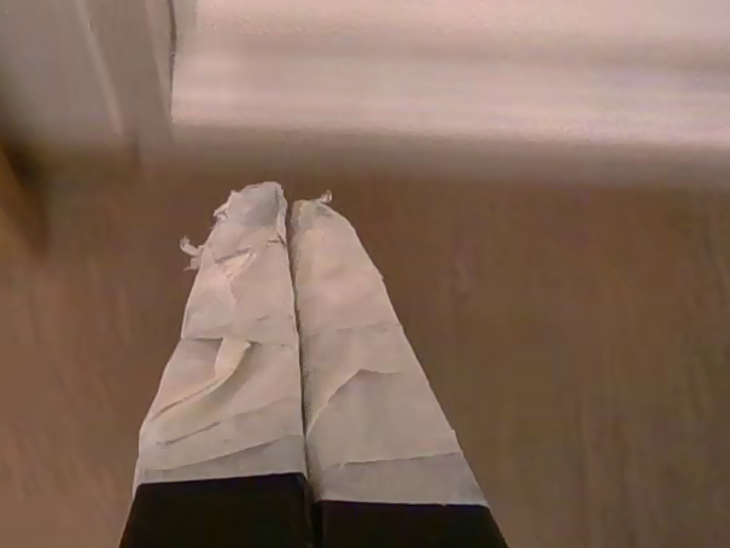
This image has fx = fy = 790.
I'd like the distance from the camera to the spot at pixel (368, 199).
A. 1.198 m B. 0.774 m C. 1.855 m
B

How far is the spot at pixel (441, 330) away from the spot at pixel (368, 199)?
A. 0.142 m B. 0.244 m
A

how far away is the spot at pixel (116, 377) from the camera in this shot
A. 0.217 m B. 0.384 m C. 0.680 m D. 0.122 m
C

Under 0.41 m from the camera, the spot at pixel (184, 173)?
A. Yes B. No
B

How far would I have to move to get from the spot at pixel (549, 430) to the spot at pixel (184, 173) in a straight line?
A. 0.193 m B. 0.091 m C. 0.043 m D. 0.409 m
D

